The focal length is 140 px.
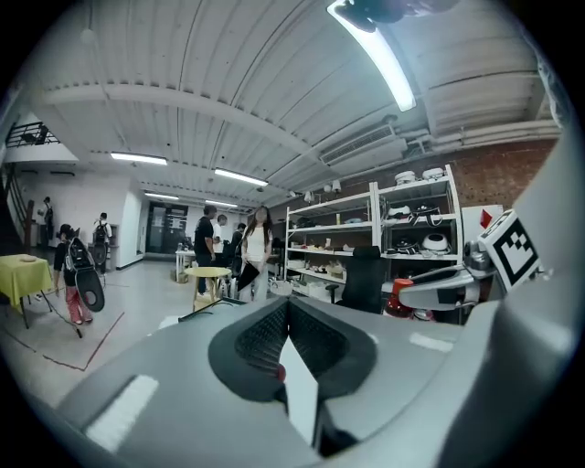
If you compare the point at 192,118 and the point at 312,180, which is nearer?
the point at 192,118

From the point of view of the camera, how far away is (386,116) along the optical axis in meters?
1.071

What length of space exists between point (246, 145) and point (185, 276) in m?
3.331

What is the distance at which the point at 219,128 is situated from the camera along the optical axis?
1.806 m

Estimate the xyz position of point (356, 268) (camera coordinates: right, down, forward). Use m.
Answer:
(0.820, 0.464, 1.594)

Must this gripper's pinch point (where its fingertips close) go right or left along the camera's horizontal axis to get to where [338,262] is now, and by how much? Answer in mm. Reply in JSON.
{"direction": "right", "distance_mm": 786}

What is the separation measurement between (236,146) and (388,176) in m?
2.879

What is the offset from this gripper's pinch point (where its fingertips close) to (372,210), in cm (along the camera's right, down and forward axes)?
(110.5, -33.1, 158.7)

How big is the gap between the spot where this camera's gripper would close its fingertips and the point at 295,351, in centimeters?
39.7

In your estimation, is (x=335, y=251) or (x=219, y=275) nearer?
(x=219, y=275)

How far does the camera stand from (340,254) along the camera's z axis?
2056 mm

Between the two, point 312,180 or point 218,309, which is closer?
point 218,309

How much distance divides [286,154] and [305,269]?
2.418 m

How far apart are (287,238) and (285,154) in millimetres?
1850

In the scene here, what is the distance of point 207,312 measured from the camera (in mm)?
407

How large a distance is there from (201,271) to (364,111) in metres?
3.051

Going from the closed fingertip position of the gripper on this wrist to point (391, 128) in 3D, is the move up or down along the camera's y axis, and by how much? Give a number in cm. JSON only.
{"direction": "up", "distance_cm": 143.9}

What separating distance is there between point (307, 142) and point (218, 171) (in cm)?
184.8

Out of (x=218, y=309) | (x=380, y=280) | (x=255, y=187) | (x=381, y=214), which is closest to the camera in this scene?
(x=218, y=309)

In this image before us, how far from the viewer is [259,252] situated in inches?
67.81

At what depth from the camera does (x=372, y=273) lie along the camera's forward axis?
1.426 metres

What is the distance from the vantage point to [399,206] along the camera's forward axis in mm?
1879

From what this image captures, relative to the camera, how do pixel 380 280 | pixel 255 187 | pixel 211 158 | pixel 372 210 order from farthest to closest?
1. pixel 255 187
2. pixel 211 158
3. pixel 372 210
4. pixel 380 280

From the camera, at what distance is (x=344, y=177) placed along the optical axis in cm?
272.0

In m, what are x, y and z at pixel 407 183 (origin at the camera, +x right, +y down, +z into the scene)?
(1.463, -0.600, 1.370)

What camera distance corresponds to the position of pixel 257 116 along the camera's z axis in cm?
164.2

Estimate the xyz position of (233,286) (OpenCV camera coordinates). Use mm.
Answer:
(-1030, 1011, 2308)
